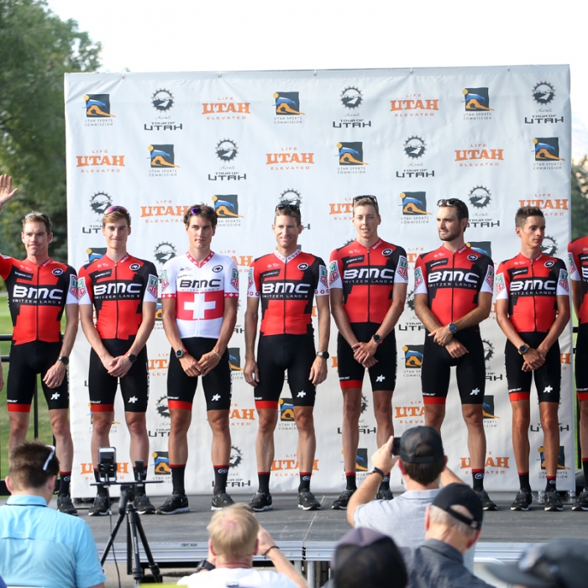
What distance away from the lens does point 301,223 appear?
11656mm

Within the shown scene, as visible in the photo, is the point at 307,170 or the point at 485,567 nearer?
the point at 485,567

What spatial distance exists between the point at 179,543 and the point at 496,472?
381 cm

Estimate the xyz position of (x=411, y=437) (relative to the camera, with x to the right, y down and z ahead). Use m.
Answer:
(0.36, 0.45, 4.84)

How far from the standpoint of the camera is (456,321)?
33.6ft

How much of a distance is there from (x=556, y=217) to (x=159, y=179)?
9.81 feet

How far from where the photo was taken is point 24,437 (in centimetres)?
1048

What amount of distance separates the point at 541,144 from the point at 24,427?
4340mm

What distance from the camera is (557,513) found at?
10047mm

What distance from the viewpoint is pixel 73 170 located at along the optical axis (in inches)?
460

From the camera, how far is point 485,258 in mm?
10586

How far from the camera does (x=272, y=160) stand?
11773mm

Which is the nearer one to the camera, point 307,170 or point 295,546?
point 295,546

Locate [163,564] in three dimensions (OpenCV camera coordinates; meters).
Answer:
(-0.72, 1.49, 8.55)

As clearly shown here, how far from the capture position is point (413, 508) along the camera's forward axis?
15.8ft

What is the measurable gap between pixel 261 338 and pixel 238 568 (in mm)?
6240

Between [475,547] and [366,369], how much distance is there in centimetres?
329

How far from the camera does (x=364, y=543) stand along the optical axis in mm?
3180

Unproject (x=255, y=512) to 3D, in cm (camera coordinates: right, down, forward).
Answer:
(-25, 144, 1023)

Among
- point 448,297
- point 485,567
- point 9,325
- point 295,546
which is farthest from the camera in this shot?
point 9,325

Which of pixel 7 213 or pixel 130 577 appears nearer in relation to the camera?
pixel 130 577

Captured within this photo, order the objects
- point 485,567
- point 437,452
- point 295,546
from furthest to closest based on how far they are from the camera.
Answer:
point 295,546 → point 437,452 → point 485,567

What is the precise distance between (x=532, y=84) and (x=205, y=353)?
3.33 meters
